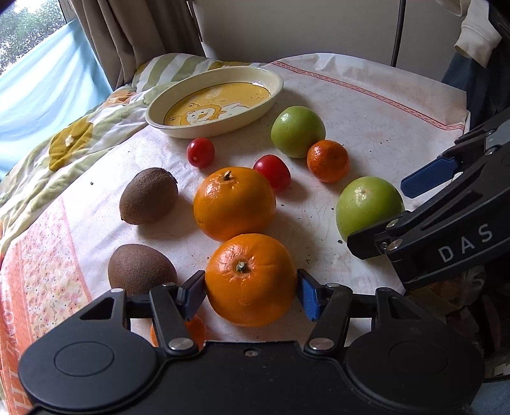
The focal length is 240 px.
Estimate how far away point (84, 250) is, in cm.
21.2
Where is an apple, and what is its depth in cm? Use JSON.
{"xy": [298, 127], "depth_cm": 20.6}
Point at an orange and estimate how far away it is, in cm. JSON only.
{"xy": [250, 274], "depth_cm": 12.4}
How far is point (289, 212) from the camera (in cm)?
20.2
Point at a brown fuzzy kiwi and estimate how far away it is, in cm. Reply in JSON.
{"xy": [149, 196], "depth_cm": 19.6}
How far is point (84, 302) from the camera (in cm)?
17.6
